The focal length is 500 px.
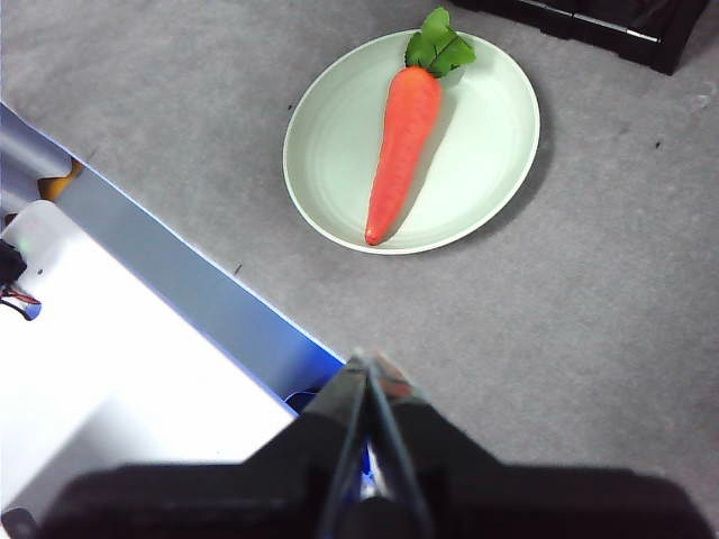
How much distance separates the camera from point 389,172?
0.380 m

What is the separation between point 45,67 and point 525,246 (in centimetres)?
57.2

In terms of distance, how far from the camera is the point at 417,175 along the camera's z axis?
407mm

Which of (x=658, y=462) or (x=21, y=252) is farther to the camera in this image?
(x=21, y=252)

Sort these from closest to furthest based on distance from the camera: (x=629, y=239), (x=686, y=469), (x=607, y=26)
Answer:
(x=686, y=469), (x=629, y=239), (x=607, y=26)

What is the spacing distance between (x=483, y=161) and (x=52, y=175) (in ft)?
5.237

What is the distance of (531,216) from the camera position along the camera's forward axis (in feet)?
1.219

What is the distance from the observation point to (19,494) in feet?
1.328

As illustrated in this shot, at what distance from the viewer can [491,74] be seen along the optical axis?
0.409m

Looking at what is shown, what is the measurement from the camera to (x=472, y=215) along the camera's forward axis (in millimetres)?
374

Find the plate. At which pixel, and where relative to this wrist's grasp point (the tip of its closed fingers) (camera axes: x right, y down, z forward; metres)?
(483, 147), offset (0.091, -0.121, 0.266)

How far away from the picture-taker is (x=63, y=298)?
0.458 m

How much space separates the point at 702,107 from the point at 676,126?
0.077 ft

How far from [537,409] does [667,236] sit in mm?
145

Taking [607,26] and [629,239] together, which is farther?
[607,26]

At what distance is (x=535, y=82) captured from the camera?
0.409m

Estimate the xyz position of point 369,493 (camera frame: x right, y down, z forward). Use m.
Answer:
(0.000, 0.053, 0.119)

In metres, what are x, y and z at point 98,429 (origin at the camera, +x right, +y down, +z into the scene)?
(-0.215, 0.129, 0.405)
